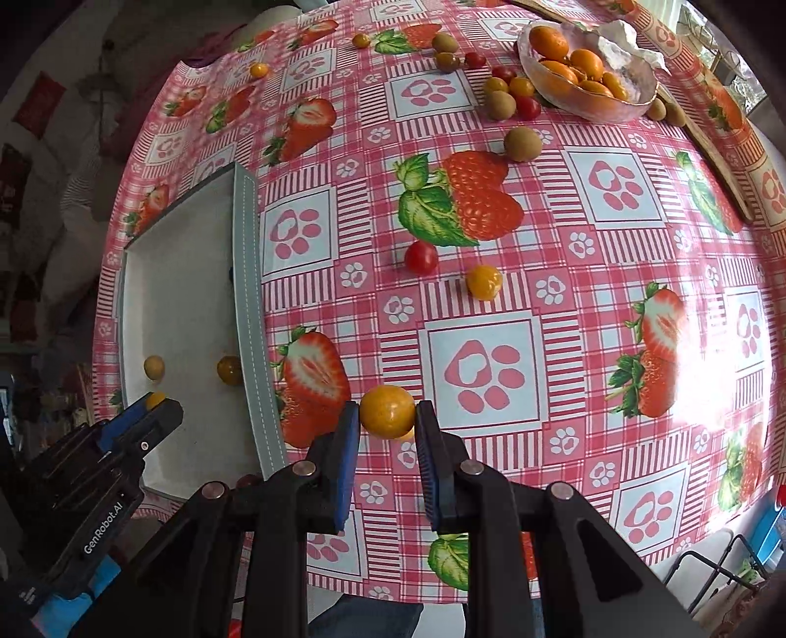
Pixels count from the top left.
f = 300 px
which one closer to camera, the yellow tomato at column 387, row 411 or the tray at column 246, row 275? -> the yellow tomato
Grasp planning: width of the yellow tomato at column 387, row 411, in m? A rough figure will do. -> approximately 0.02 m
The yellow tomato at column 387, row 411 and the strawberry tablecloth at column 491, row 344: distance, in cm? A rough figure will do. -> approximately 9 cm
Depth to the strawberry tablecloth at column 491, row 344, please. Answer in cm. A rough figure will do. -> approximately 18 cm
